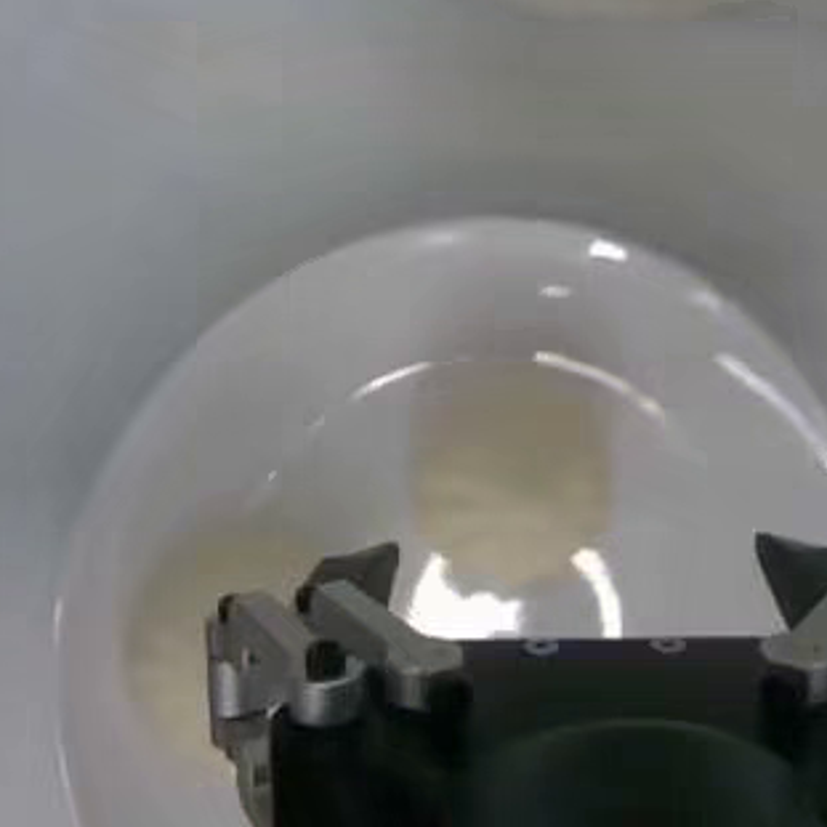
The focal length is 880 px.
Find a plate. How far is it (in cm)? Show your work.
Position in the image: (493, 397)
Edges: (58, 624), (783, 355)
Size in pixels = sqrt((783 - 58)^2 + (624 - 355)^2) = 773 px
Actual size: about 28.3 cm
Distance from the camera = focal length * actual size / size in pixels = 880 * 28.3 / 773 = 32.2 cm
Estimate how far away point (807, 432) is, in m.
0.35
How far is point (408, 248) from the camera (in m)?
0.32
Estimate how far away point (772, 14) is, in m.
0.38
